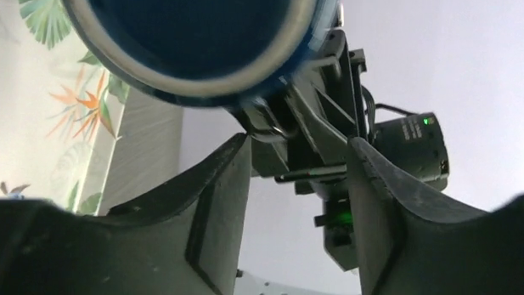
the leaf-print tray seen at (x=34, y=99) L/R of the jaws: left
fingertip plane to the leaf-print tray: 9.3cm
